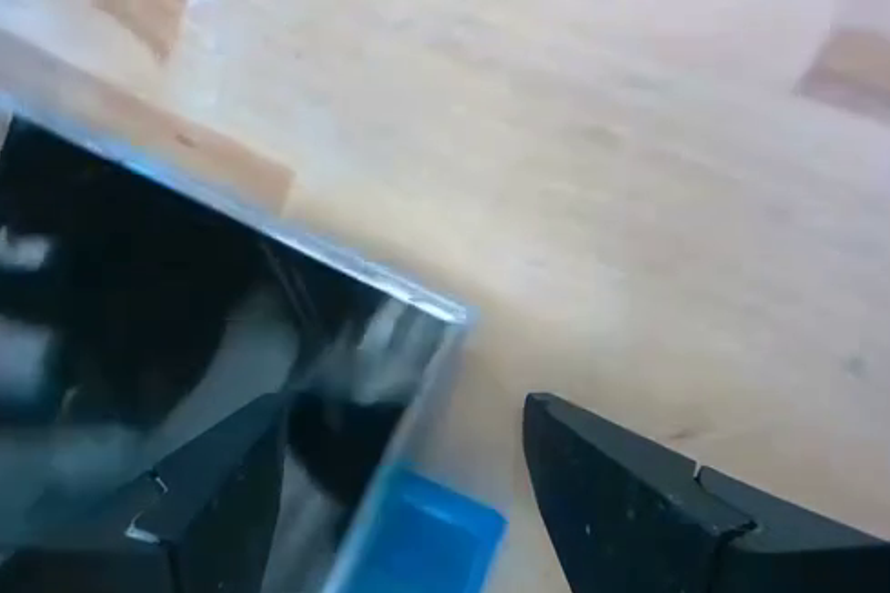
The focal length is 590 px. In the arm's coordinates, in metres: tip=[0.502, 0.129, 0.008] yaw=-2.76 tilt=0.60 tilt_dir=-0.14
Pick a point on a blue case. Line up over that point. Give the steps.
Blue case: at (417, 544)
Going straight down, the gripper lands at: (433, 421)
Error right in the image ≈ -0.002 m
Error up in the image ≈ -0.025 m
Image right, in the arm's axes = (cos(yaw), sin(yaw)) = (cos(-2.76), sin(-2.76)) = (-0.928, -0.372)
Image up, in the arm's axes = (-sin(yaw), cos(yaw)) = (0.372, -0.928)
Move = error right · image right + error up · image up = -0.002 · (-0.928, -0.372) + (-0.025) · (0.372, -0.928) = (-0.007, 0.024) m
New position = tip + move = (0.502, 0.129) + (-0.007, 0.024) = (0.495, 0.153) m
Distance to move = √((-0.007)² + 0.024²) = 0.025 m
Lined up to begin with (within 0.02 m)? 0.025 ≥ 0.02, so no
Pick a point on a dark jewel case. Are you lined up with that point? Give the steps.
Dark jewel case: at (146, 346)
Going straight down, the gripper lands at: (433, 421)
Error right in the image ≈ -0.069 m
Error up in the image ≈ 0.011 m
Image right, in the arm's axes = (cos(yaw), sin(yaw)) = (cos(-2.76), sin(-2.76)) = (-0.928, -0.372)
Image up, in the arm's axes = (-sin(yaw), cos(yaw)) = (0.372, -0.928)
Move = error right · image right + error up · image up = -0.069 · (-0.928, -0.372) + 0.011 · (0.372, -0.928) = (0.068, 0.015) m
New position = tip + move = (0.502, 0.129) + (0.068, 0.015) = (0.570, 0.144) m
Distance to move = √(0.068² + 0.015²) = 0.070 m
Lined up (within 0.02 m)? 0.070 ≥ 0.02, so no
